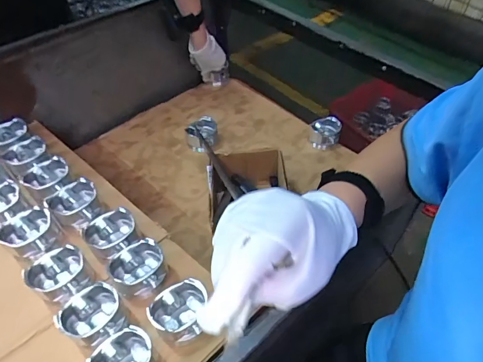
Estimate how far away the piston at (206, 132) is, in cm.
90.6
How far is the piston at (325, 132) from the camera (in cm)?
93.8
